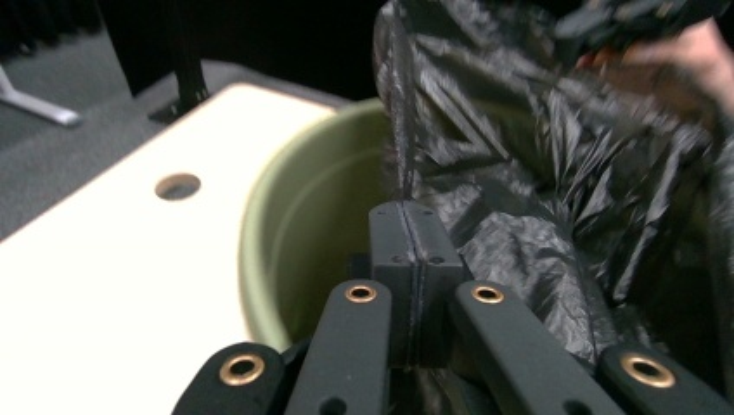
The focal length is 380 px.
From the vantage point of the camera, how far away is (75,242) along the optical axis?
1.186 feet

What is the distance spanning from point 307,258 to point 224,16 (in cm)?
157.3

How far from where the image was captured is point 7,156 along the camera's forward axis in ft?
4.533

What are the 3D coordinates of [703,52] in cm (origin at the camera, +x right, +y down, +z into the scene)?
(23.1, -10.7, 25.6)

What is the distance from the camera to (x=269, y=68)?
155.3cm

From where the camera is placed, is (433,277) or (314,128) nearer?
(433,277)

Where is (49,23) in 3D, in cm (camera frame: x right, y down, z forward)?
(-167.8, -97.6, 197.3)

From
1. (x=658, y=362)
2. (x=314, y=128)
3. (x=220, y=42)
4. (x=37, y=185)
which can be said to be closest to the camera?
(x=658, y=362)

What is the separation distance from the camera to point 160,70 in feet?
4.915

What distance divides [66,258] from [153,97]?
1.697 m

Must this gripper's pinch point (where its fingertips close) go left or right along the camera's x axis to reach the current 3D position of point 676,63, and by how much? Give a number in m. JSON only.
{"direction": "right", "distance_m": 0.206}

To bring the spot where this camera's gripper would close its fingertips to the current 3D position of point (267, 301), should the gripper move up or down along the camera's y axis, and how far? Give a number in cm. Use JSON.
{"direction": "down", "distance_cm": 2.3}

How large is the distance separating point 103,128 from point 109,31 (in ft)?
1.468

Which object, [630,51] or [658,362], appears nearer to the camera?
[658,362]

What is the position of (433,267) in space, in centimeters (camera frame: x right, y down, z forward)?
(1.4, 1.3, 8.1)

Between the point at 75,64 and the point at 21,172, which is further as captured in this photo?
the point at 75,64

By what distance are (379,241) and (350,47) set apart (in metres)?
1.378

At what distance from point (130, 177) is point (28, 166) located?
52.43 inches

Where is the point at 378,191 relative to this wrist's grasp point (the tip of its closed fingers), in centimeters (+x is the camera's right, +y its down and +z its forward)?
(-0.2, -1.9, 14.0)

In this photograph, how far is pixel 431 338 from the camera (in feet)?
0.273

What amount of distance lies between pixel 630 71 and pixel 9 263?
1.792 feet

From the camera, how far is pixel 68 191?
128.7 centimetres

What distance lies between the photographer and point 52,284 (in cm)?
32.8

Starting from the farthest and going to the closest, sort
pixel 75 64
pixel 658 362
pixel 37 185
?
1. pixel 75 64
2. pixel 37 185
3. pixel 658 362

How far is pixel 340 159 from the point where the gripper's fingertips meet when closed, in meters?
0.112

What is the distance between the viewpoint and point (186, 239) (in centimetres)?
37.9

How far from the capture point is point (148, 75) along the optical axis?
4.814 ft
